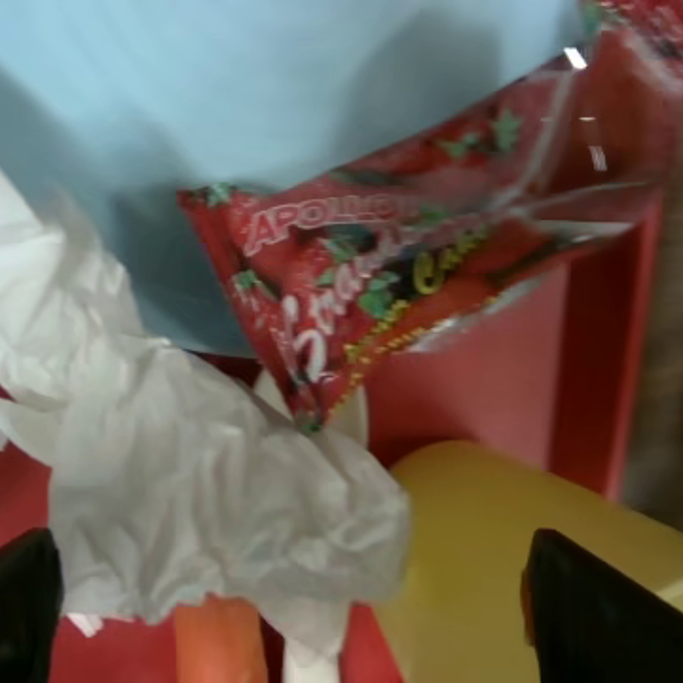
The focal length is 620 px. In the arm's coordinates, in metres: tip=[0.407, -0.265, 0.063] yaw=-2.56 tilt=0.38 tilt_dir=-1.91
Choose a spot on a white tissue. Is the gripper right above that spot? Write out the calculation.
White tissue: pixel (219, 503)
Where the gripper would land: (269, 518)
Gap right in the image: about -0.009 m
Gap up in the image: about 0.005 m
Image right, in the arm's axes = (cos(yaw), sin(yaw)) = (cos(-2.56), sin(-2.56)) = (-0.836, -0.549)
Image up, in the arm's axes = (-sin(yaw), cos(yaw)) = (0.549, -0.836)
Move = gap right * image right + gap up * image up = -0.009 * (-0.836, -0.549) + 0.005 * (0.549, -0.836) = (0.010, 0.001) m
New position = tip + move = (0.407, -0.265) + (0.010, 0.001) = (0.417, -0.264) m
Length of the move = sqrt(0.010^2 + 0.001^2) = 0.010 m
Lined up (within 0.02 m)? 0.010 < 0.02, so yes
